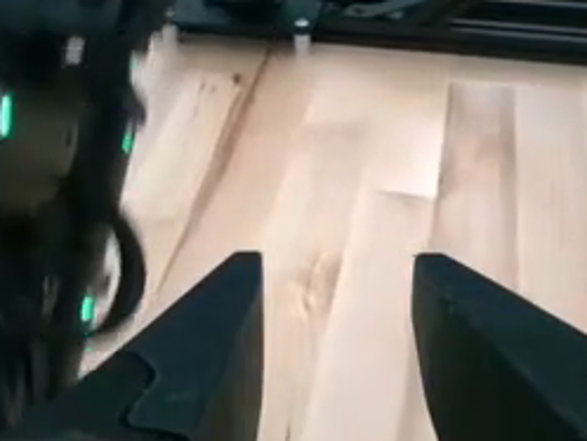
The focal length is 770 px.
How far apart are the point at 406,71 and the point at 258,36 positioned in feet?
0.390

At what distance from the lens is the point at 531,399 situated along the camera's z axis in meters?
0.070

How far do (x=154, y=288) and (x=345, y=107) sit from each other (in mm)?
198

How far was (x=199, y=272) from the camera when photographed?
0.416 metres

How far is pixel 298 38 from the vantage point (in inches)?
22.58

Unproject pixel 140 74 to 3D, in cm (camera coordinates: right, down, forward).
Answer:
(-11.6, -11.0, 56.5)

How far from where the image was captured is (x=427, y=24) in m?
0.571

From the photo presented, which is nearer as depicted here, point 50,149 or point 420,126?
point 50,149

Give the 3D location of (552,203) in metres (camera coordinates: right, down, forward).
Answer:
(0.151, -0.010, 0.450)

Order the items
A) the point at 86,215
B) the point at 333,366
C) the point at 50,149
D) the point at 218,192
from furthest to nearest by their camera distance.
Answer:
1. the point at 218,192
2. the point at 333,366
3. the point at 86,215
4. the point at 50,149

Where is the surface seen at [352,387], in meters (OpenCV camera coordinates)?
(0.027, 0.077, 0.361)

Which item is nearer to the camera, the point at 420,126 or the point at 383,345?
the point at 383,345

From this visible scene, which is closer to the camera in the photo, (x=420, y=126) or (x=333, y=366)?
(x=333, y=366)

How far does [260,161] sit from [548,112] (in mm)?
199

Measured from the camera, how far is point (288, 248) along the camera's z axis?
428mm

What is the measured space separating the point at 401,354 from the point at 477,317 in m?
0.297

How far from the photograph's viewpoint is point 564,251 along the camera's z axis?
0.421 meters

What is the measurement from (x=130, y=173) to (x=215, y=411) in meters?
0.421

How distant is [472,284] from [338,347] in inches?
11.36

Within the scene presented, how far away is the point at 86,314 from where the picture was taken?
0.236 m

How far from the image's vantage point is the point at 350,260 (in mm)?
420

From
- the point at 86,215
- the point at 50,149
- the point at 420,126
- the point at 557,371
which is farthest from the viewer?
the point at 420,126

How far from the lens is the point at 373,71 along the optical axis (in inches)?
22.00
